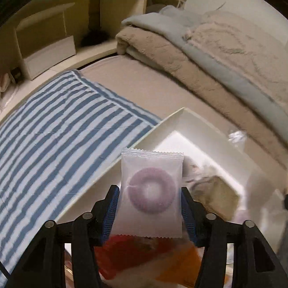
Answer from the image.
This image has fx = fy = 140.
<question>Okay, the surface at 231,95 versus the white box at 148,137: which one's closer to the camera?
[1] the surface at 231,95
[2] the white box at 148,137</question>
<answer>[2]</answer>
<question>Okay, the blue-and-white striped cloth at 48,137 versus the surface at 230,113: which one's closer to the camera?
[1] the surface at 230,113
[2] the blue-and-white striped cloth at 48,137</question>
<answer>[2]</answer>
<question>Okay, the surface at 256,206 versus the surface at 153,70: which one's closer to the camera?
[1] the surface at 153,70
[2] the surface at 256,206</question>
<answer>[2]</answer>
